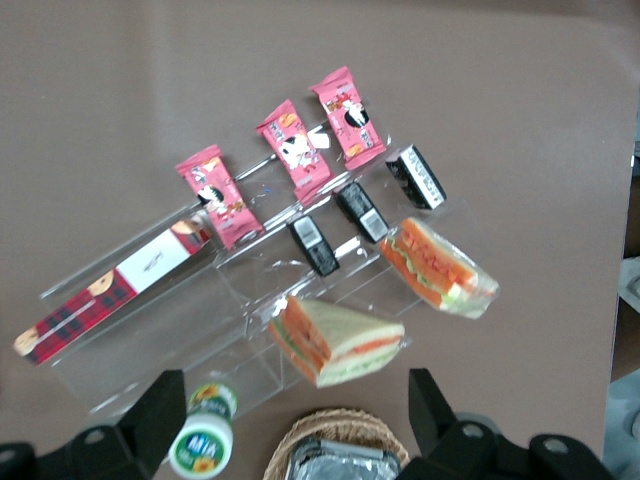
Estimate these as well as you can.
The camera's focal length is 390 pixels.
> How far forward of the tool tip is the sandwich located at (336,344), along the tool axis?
approximately 167mm
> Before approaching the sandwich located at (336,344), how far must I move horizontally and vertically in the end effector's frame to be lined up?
right 19mm / down 57mm
